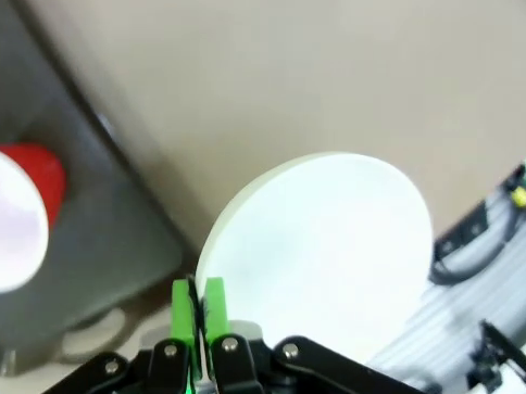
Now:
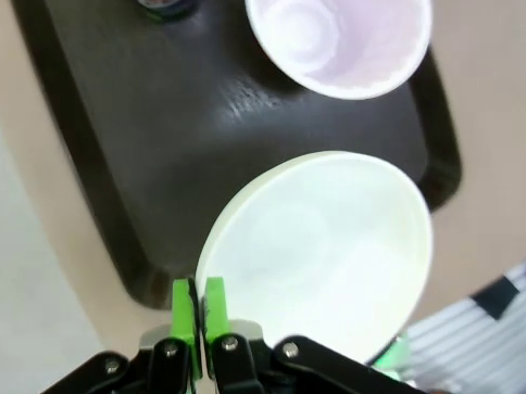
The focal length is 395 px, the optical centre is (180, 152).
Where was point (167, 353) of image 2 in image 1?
on the gripper
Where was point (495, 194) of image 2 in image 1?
hidden
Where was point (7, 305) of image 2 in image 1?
out of view
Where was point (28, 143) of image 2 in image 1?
out of view
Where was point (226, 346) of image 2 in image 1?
on the gripper
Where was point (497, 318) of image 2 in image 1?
hidden
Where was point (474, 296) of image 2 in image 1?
hidden
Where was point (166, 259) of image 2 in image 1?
[6, 345]
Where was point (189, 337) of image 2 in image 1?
on the gripper
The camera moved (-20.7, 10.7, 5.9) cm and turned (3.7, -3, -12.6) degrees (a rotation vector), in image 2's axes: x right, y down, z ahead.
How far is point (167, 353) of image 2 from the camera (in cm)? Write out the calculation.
Same point in image 1: it moves with the camera, so can't triangulate
Depth by eye ≈ 10.5 cm
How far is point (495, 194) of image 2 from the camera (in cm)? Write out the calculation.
Same point in image 1: hidden, so can't triangulate
Depth by eye ≈ 28.1 cm
